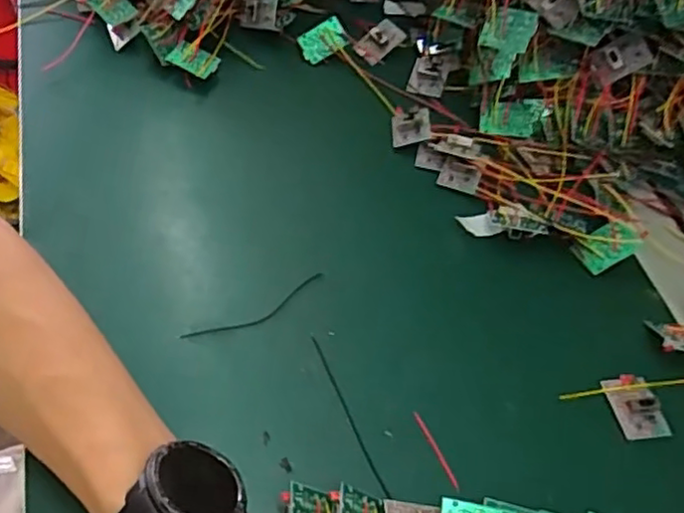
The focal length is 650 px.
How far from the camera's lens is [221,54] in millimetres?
517

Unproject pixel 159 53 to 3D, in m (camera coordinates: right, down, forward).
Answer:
(-0.146, -0.159, 0.502)

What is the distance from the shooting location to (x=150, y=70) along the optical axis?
19.82 inches

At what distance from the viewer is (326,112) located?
520 millimetres

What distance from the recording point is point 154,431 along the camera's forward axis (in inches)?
11.54

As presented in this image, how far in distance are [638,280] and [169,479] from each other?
0.334 meters

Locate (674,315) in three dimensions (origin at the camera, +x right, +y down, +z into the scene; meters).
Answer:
(0.197, 0.039, 0.453)

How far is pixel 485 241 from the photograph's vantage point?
18.50 inches

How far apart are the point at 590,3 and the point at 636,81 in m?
0.067

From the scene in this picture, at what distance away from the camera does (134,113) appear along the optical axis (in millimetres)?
481

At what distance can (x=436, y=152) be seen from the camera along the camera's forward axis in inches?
19.43

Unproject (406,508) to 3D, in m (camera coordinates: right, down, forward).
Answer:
(0.029, 0.126, 0.329)

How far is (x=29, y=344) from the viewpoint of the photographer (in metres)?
0.290

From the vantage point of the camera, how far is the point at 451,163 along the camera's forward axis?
48.8 cm

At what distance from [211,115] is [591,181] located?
27.5cm
